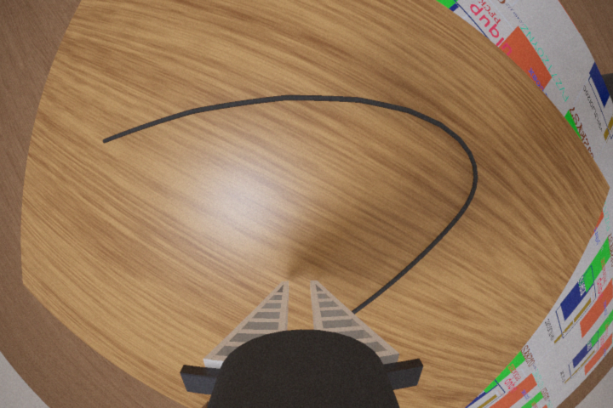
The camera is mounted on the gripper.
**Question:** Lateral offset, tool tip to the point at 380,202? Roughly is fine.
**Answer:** right by 5 centimeters

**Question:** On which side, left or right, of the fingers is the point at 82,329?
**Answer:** left

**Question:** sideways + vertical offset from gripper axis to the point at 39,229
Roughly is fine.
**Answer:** left by 27 centimeters and up by 2 centimeters

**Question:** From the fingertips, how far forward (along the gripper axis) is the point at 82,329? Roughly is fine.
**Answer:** about 3 centimeters

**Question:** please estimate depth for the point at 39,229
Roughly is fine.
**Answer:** about 20 centimeters

